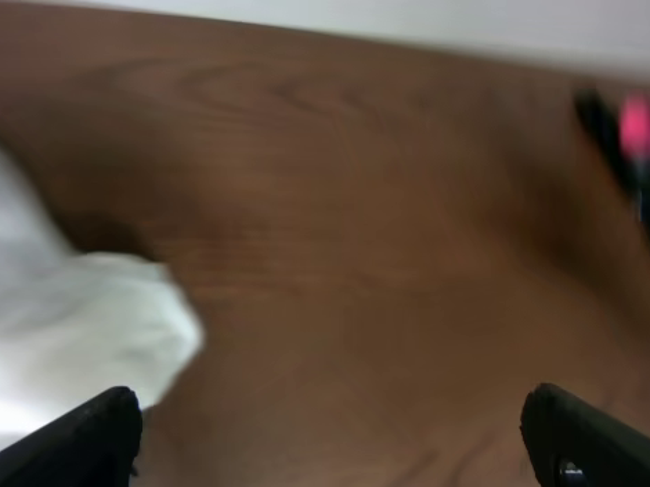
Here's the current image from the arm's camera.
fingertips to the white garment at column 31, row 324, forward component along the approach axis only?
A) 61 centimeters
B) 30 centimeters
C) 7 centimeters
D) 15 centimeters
D) 15 centimeters

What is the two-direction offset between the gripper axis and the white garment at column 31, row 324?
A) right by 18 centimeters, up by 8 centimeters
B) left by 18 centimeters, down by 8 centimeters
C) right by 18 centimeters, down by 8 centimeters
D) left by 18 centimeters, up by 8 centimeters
B) left by 18 centimeters, down by 8 centimeters

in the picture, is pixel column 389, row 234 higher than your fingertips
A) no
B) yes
B) yes

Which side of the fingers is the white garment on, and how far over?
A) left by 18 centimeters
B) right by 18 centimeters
A) left by 18 centimeters

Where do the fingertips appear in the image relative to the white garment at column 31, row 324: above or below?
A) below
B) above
A) below

